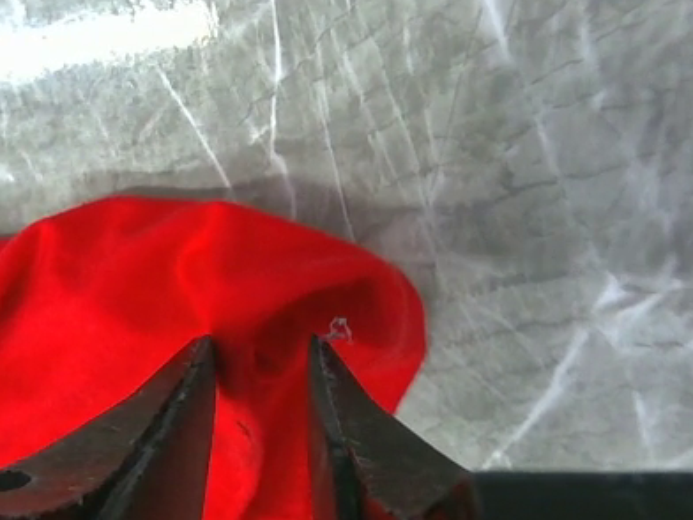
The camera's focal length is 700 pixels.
**Question:** Tell me the distance from the viewpoint to the red cloth located at (57, 317).
A. 734 millimeters
B. 78 millimeters
C. 348 millimeters
D. 165 millimeters
**Answer:** D

**Question:** Tell me how far it is between the surface at (571, 126) and the red cloth located at (57, 317).
A. 261 millimeters
B. 63 millimeters
C. 128 millimeters
**Answer:** C

**Question:** I'd like the distance from the camera to the surface at (389, 177).
A. 167 millimeters
B. 247 millimeters
**Answer:** A

**Question:** How far from the camera would you say the surface at (571, 126) is?
A. 89 millimeters
B. 158 millimeters
C. 280 millimeters
D. 497 millimeters
**Answer:** B

